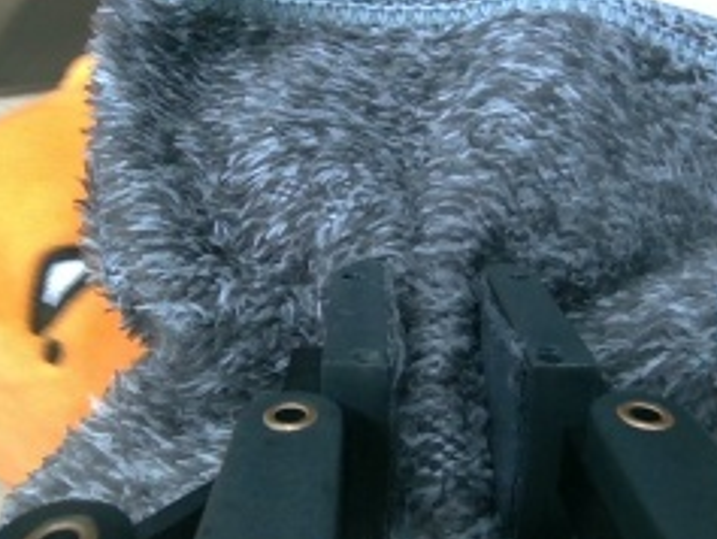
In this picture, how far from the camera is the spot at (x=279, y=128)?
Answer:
~11.1 cm
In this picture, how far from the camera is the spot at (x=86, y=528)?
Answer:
~5.9 cm
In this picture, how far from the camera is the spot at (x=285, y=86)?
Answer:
~11.7 cm
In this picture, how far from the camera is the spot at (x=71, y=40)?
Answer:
~37.1 cm
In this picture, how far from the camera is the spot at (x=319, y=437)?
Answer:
~6.7 cm
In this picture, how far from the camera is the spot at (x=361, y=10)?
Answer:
~12.7 cm
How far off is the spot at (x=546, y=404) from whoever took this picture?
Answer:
~7.4 cm
